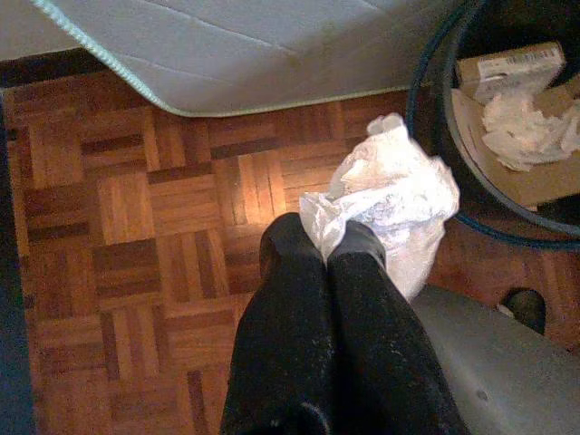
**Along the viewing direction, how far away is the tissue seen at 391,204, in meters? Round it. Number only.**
0.11

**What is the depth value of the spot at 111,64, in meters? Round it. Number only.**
0.42

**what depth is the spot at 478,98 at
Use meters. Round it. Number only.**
0.49

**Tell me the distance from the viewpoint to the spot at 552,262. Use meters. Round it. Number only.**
0.62

